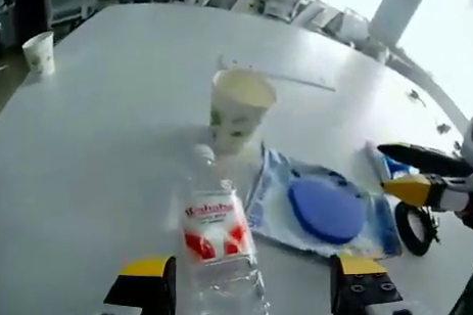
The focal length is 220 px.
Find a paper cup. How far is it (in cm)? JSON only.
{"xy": [242, 93], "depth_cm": 24.0}
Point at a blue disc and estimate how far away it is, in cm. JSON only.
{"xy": [329, 211], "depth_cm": 23.9}
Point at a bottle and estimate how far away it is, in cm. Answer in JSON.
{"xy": [229, 286], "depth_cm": 12.9}
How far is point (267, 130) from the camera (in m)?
0.31
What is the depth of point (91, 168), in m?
0.20
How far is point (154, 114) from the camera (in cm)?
27.1
